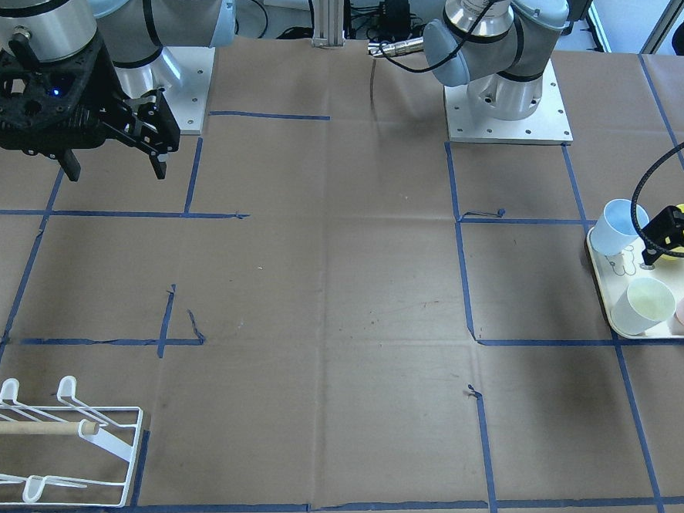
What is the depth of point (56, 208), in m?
0.951
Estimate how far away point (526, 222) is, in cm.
98.6
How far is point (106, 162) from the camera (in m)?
1.011
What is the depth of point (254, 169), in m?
1.020
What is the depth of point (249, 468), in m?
0.752
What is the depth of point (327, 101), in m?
1.111
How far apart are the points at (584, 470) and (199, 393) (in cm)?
57.4
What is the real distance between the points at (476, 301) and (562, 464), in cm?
27.8
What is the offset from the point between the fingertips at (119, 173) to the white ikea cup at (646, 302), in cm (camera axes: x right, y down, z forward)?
71.5, 16.1, 25.6
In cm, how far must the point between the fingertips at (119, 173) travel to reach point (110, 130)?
8.7
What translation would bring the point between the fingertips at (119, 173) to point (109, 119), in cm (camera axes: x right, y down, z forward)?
2.6, -3.9, -7.9
